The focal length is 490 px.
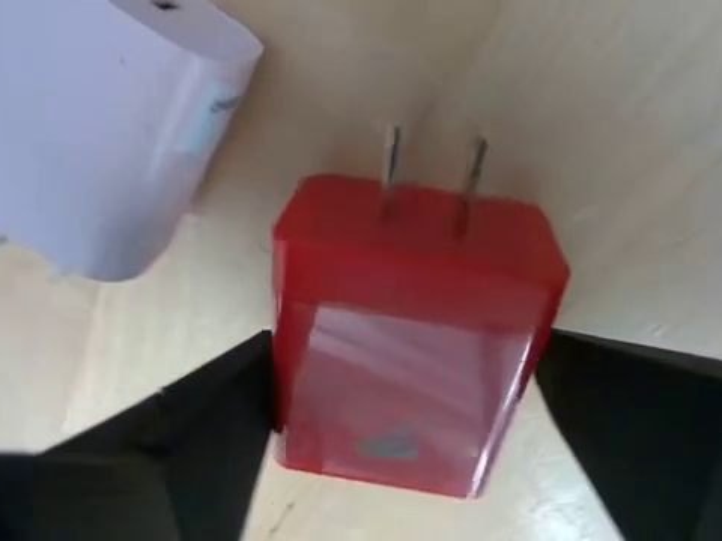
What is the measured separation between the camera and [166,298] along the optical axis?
11.5 cm

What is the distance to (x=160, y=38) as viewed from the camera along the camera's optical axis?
0.199 ft

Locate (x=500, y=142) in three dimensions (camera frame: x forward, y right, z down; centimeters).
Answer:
(8.5, 2.4, -2.3)

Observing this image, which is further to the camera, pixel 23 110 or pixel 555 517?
pixel 555 517

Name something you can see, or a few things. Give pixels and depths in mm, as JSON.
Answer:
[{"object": "small white plug block", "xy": [68, 128], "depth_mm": 66}, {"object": "red block", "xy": [406, 338], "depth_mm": 84}]

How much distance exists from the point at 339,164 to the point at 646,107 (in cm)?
5.3

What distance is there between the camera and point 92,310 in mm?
120

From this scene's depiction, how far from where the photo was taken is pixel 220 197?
9.9cm

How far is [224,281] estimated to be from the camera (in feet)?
0.360

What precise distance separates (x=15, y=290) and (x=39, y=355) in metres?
0.021

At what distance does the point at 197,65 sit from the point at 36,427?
137 millimetres

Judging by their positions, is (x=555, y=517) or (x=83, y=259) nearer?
(x=83, y=259)

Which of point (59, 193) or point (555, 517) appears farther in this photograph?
point (555, 517)

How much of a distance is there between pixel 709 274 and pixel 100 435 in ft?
0.346

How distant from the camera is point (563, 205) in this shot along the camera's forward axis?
0.089 metres

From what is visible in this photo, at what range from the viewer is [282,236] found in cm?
7.8

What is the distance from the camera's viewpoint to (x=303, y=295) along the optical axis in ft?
0.266

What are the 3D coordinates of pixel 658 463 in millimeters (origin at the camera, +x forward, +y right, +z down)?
(71, 44, 29)
